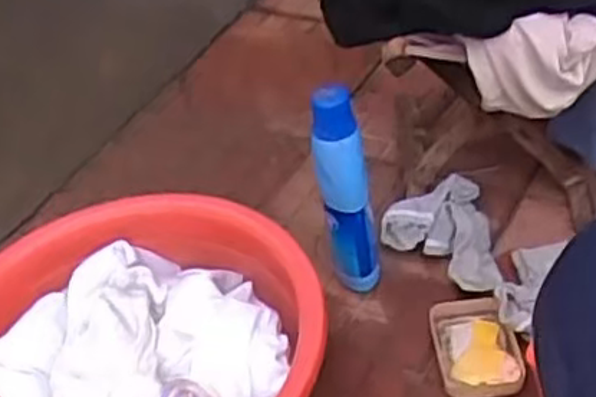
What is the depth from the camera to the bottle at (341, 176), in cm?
95.3
